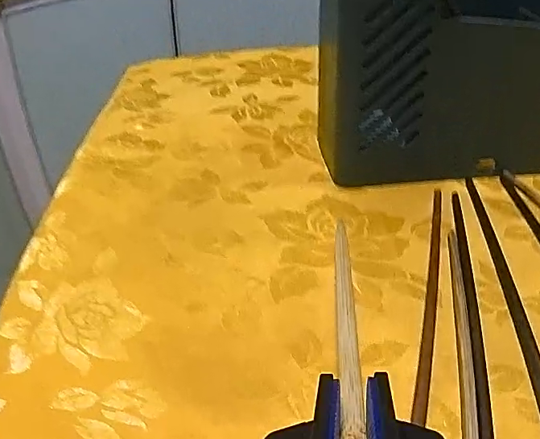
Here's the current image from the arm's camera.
Input: Camera-to-spot at x=25, y=296 range in centimeters?
Output: ~25.4 centimetres
Input: How far is it from the dark green utensil holder at x=468, y=98 over to the spot at x=18, y=346 in centimeters?
Output: ~29.0 centimetres
Input: How far is the spot at x=409, y=364 from the spot at x=6, y=181 in centimeters?
Output: ~111.7 centimetres
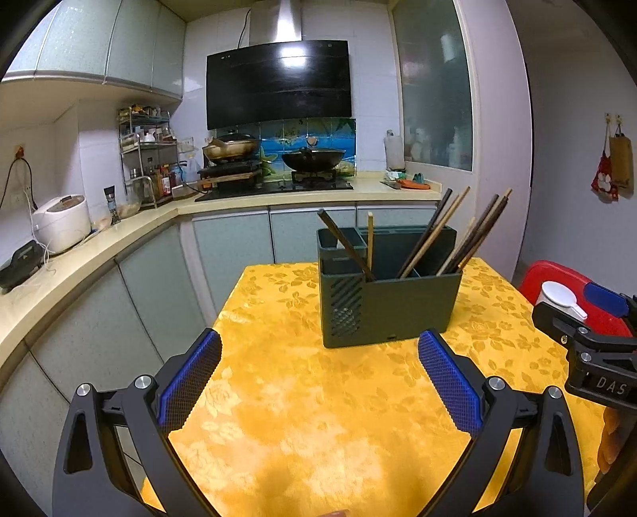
Input: Camera-to-dark green utensil holder at x=392, y=296 range in centimeters?
Output: ~31.7 centimetres
Input: How far is it from the yellow flowered tablecloth at x=302, y=417 over to the spot at x=177, y=200 in centimeters?
Output: ~132.3 centimetres
Input: How far is the dark green utensil holder at x=392, y=296 from the spot at x=355, y=282 in centimeters?
Output: ~5.9 centimetres
